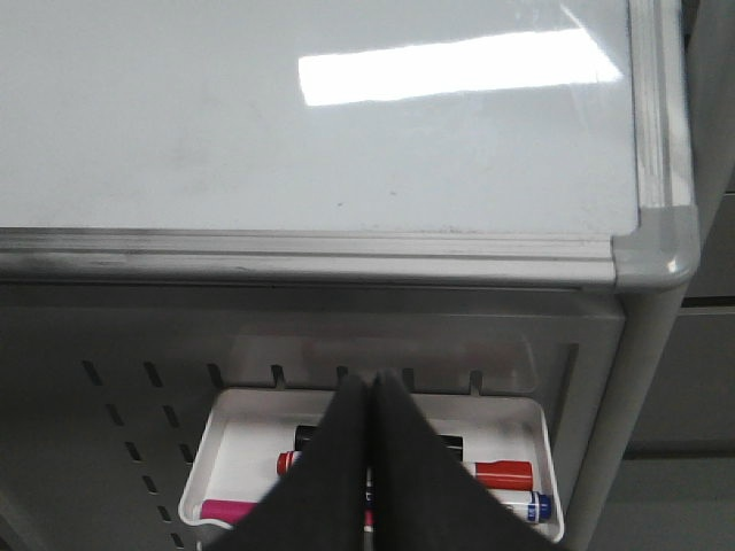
Prompt: Give me the depth of point (531,124). Use cm. Return JSON.
Response: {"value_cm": 23.4}

Prompt: Say the depth of point (417,138). Use cm. Return JSON.
Response: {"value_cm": 23.7}

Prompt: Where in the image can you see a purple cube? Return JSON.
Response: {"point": null}

Prompt: At which pixel can you see the whiteboard, and how far away, in cm? Return JSON.
Response: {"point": [345, 149], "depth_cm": 23.9}

